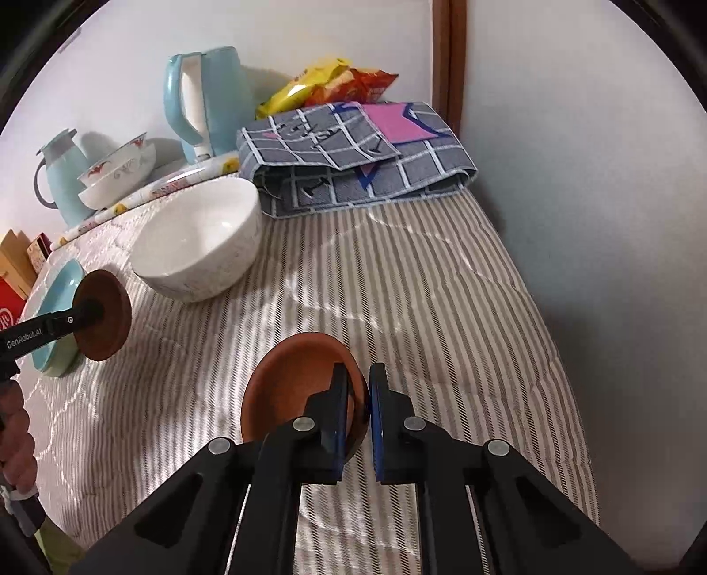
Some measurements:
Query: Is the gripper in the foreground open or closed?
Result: It is nearly closed, with only a narrow gap between its fingers at the bowl's rim.
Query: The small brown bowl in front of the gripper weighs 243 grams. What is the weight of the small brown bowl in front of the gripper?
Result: The small brown bowl weighs 243 grams.
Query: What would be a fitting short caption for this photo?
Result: Robot gripper at a brown bowl
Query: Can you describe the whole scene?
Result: A black gripper reaches over a striped, quilted cloth towards a small brown bowl, while another gripper at the left holds a round brown object near a light blue dish. Further back are white bowls, two pale blue jugs, a folded grey checked cloth with a pink star, and yellow and red packets. A plain pale wall stands behind and to the right.
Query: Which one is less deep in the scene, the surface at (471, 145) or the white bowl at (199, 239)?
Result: white bowl at (199, 239)
